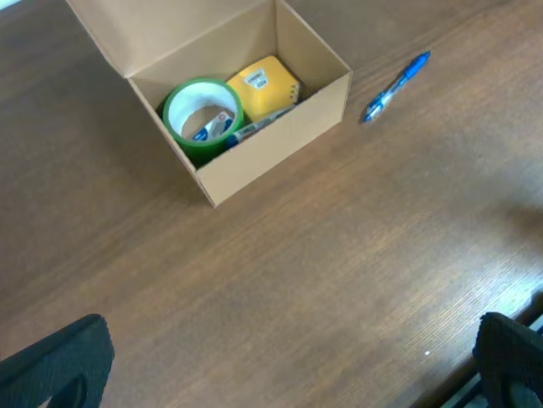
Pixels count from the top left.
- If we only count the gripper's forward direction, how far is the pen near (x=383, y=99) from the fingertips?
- 41.6 cm.
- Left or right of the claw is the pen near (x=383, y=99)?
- I'm going with right.
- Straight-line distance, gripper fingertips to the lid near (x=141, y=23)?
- About 39.9 cm from the lid near (x=141, y=23).
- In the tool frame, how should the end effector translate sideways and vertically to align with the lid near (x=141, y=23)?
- Shift 16.2 cm to the left and 6.6 cm up.
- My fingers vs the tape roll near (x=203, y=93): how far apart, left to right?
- About 11.4 cm to the left, I think.
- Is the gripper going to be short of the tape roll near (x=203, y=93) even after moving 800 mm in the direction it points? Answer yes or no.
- no
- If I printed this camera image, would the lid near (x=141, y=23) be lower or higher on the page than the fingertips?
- In the camera image, the lid near (x=141, y=23) appears higher than the fingertips.
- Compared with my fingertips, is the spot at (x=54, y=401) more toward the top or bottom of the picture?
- The spot at (x=54, y=401) is nearer the bottom of the picture than the fingertips.
